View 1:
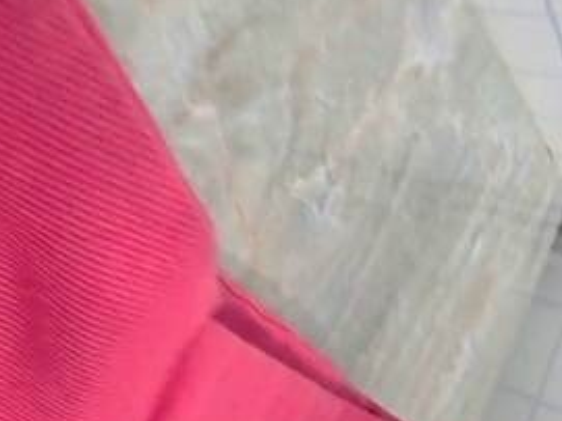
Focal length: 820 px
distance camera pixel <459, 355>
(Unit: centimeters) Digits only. 58.5
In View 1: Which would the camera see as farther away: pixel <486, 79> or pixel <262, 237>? pixel <486, 79>
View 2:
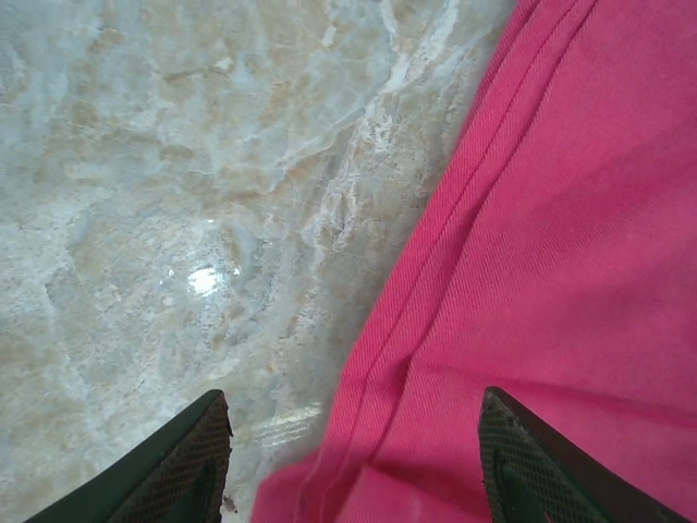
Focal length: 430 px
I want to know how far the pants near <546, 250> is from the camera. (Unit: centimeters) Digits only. 20.3
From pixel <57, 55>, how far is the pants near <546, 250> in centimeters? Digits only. 25.5
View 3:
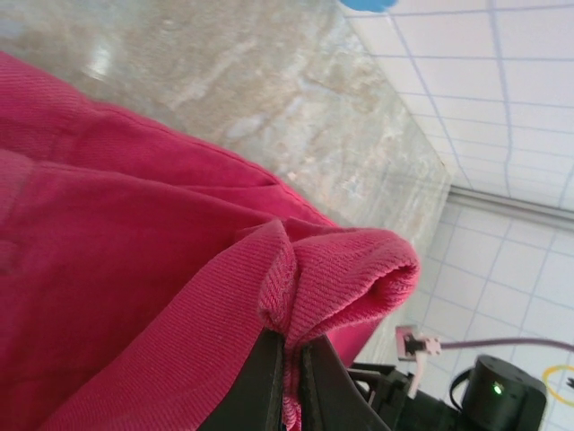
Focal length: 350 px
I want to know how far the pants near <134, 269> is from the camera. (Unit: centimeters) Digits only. 18.1
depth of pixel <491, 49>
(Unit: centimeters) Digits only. 27.6
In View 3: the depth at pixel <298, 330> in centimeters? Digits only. 8.5
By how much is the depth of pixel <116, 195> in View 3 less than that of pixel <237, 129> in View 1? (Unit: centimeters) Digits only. 12.4
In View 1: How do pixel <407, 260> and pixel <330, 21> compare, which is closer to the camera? pixel <330, 21>
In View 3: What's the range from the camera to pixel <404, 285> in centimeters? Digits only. 9.7
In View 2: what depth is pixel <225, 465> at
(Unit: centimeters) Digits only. 9.4
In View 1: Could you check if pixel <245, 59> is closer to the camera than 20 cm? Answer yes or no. No
